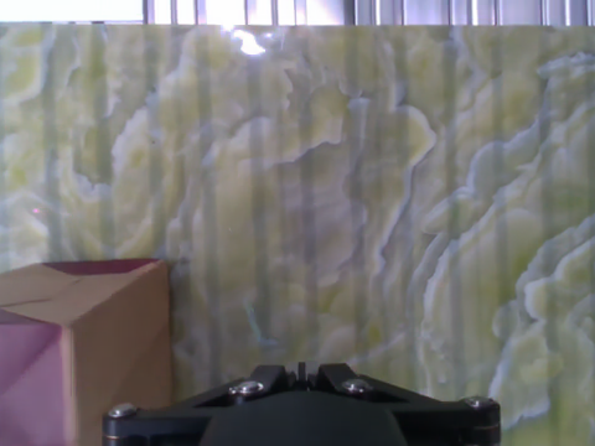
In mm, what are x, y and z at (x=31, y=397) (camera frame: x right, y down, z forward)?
(-108, 71, 234)

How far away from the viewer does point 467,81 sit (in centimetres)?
45.9

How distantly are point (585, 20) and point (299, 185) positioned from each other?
27.7 centimetres

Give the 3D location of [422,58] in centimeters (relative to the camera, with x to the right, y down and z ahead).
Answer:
(10.2, -13.5, 45.7)

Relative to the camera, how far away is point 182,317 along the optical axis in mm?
453

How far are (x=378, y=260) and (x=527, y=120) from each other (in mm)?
170

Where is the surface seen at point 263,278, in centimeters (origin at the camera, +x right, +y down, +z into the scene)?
(-2.8, 4.5, 45.5)

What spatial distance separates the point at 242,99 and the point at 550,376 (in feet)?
1.128

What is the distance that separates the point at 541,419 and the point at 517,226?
164 mm

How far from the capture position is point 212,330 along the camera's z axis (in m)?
0.455

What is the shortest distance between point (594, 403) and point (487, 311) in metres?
0.121

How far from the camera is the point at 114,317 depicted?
0.985 ft

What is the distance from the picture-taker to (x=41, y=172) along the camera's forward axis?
0.445m

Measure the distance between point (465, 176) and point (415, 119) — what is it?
63mm

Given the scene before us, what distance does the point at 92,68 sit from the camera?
0.445m

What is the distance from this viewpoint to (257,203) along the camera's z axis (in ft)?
1.489

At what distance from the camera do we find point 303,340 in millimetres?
458

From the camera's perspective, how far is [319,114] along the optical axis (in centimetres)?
45.4
